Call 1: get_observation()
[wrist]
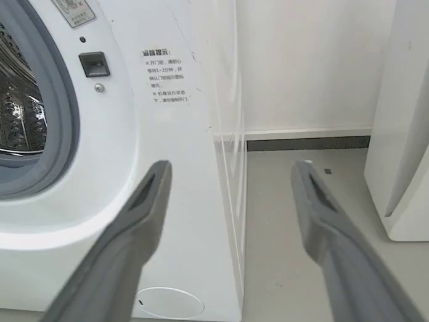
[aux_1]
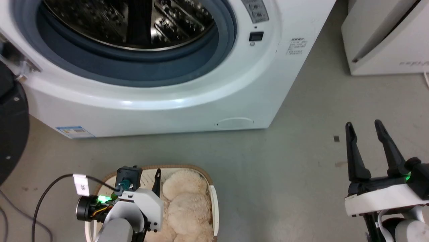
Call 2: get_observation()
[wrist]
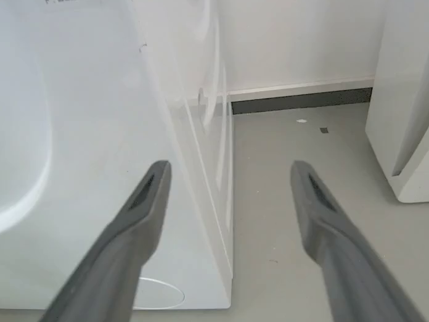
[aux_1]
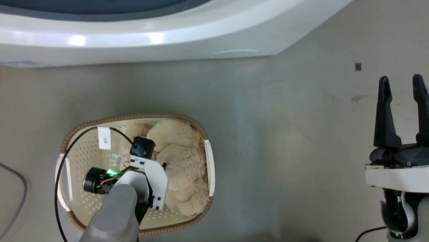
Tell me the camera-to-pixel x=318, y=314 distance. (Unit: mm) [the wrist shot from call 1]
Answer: 533
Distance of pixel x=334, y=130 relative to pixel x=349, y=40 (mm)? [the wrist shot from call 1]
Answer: 253
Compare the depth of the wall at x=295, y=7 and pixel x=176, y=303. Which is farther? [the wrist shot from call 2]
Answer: wall at x=295, y=7
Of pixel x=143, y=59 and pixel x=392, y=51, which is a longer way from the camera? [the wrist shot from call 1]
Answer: pixel x=392, y=51
